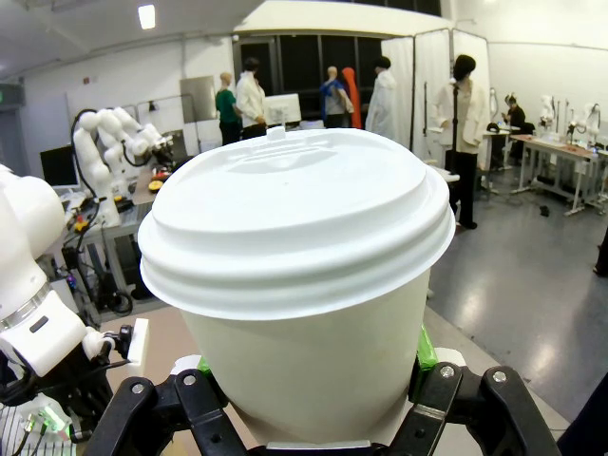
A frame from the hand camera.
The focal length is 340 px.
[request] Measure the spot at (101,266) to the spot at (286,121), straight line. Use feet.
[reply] 11.8
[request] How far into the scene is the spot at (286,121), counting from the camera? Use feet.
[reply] 16.6
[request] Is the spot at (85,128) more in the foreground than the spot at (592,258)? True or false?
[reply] True
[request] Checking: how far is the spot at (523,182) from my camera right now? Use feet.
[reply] 15.4
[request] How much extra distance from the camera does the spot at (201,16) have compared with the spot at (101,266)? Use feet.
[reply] 6.6
